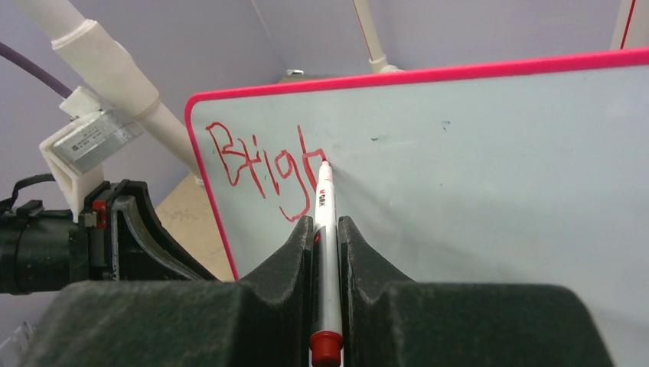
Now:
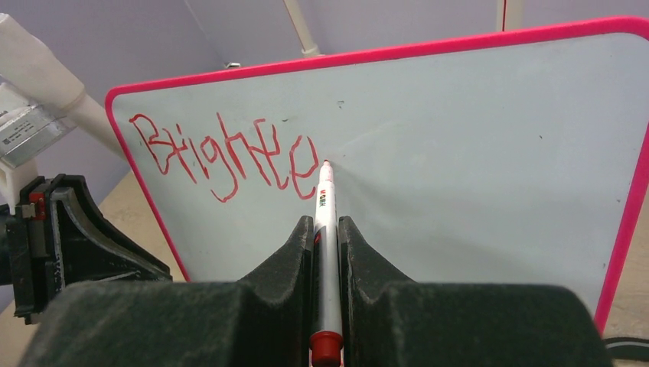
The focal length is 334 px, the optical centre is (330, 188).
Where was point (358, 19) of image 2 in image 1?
[433, 29]
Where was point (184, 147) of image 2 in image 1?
[257, 159]
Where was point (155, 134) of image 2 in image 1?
[230, 143]
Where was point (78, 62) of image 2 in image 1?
[156, 67]
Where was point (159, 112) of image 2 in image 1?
[237, 122]
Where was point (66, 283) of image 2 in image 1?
hidden
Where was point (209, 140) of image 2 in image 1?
[285, 154]
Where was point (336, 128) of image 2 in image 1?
[437, 152]
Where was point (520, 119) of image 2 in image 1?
out of view
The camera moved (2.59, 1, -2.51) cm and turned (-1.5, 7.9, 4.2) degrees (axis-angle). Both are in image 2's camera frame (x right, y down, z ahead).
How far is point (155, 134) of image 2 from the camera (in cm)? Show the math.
Same point in image 1: (230, 143)
Lens distortion: small
Without the rotation = (230, 143) rotated by (1.5, -7.9, -4.2) degrees = (173, 141)
Parallax in x = 173 - 155 = 18 px
Pixels from centre = 173 - 330 = -157 px
Depth = (focal length * move right - pixels from centre * move ahead) / parallax = (334 * 2.59 - (-157) * (-2.51)) / 18 = (865.06 - 394.07) / 18 = 470.99 / 18 = 26.2 cm
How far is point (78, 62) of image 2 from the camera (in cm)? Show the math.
Same point in image 1: (156, 67)
Lens distortion: small
Without the rotation = (156, 67) rotated by (1.5, -7.9, -4.2) degrees = (80, 62)
Parallax in x = 80 - 78 = 2 px, too small to triangulate
Estimated depth: about 58.0 cm
